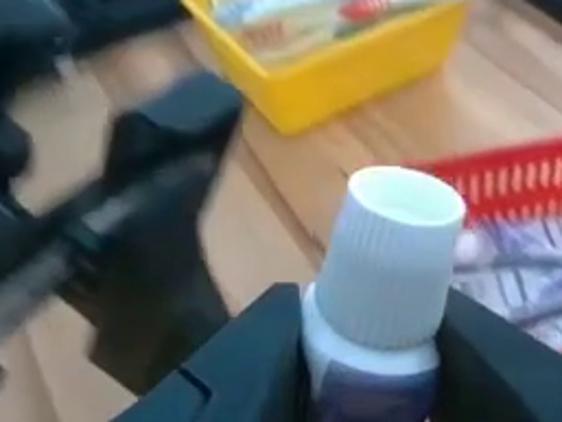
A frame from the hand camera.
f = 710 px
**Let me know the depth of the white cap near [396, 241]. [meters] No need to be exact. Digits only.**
0.08

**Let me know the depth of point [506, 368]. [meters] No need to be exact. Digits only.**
0.08

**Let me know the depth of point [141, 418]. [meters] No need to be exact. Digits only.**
0.07

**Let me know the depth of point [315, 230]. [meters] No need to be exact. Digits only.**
0.37

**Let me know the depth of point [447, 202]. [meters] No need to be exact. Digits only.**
0.09

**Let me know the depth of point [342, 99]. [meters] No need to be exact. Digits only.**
0.41

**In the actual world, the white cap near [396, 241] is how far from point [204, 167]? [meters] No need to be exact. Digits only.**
0.10

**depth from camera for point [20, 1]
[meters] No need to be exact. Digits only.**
0.12

